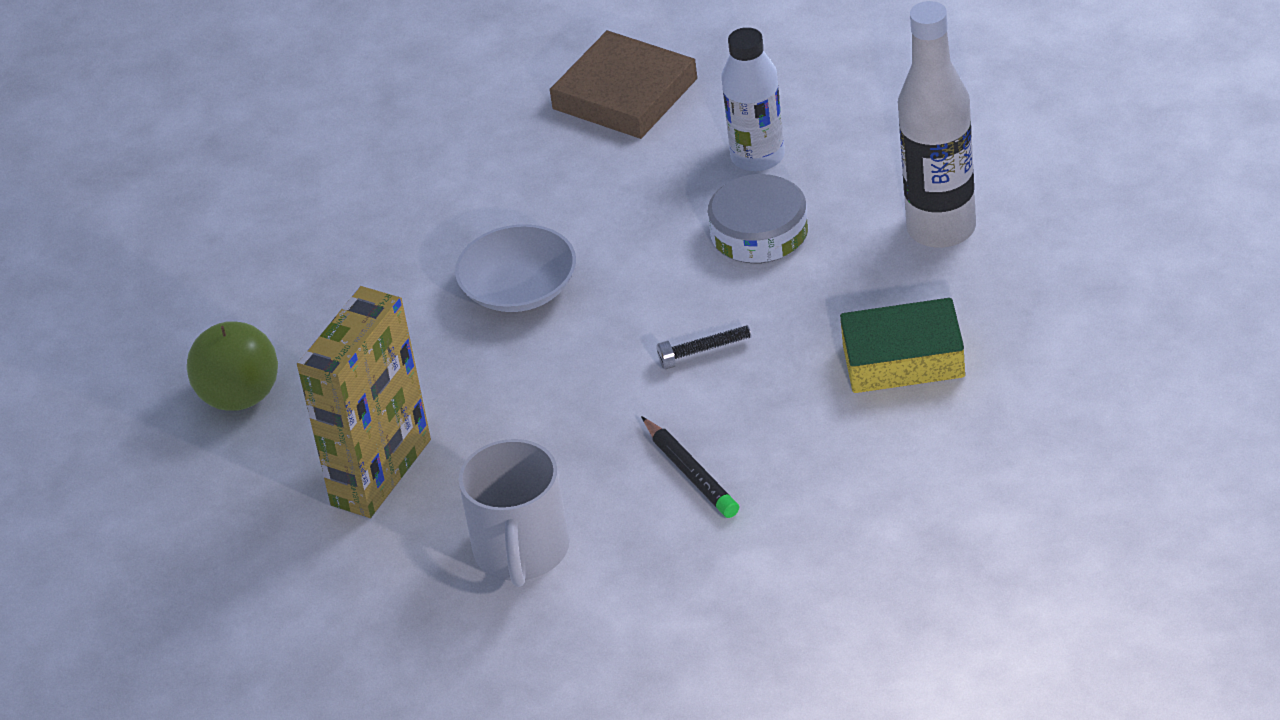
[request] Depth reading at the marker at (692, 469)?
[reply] 2.79 meters
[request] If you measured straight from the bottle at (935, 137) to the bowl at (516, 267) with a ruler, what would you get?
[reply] 0.39 meters
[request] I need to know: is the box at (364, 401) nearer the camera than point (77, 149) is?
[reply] Yes
